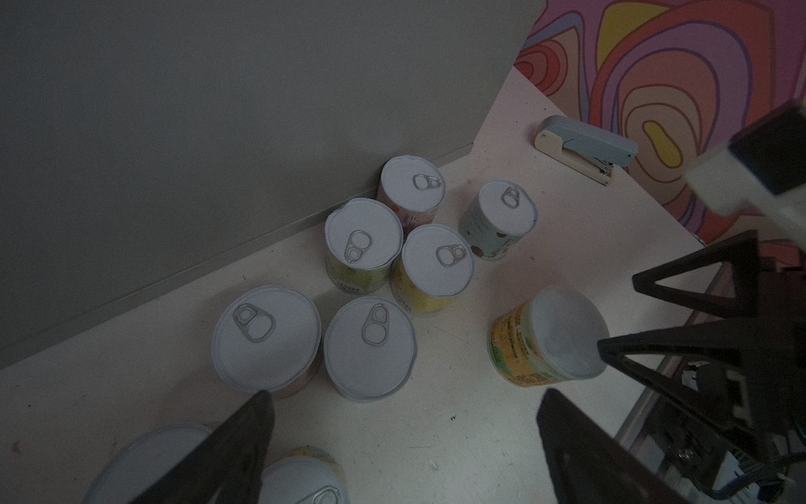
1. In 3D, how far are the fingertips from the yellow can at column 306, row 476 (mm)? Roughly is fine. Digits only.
137
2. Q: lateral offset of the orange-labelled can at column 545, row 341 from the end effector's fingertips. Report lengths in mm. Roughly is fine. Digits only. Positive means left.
-119
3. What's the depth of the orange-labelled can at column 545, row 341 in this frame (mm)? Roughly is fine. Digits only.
236
